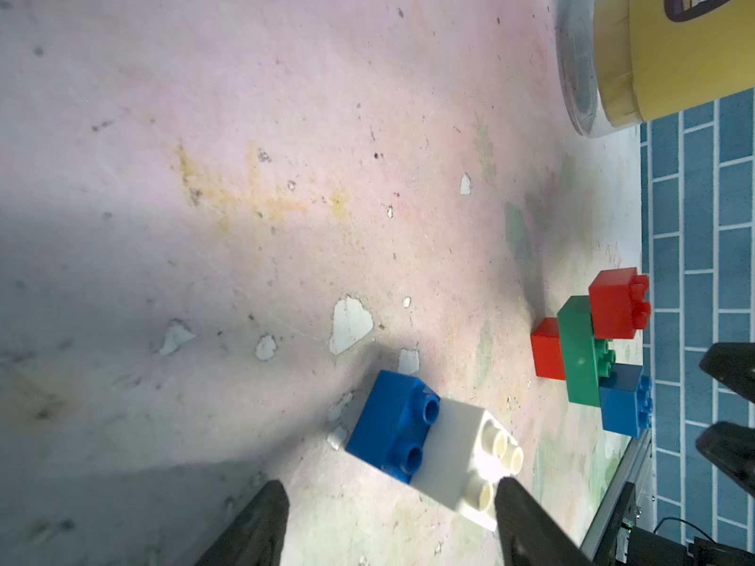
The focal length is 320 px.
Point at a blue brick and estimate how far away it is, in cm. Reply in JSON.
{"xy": [389, 420], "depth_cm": 11.0}
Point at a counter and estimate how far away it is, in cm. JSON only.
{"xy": [193, 196], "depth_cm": 8.0}
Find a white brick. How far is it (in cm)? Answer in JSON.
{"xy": [462, 442], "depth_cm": 10.6}
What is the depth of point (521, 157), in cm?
20.7
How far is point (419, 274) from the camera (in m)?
0.14
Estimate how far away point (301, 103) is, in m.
0.10
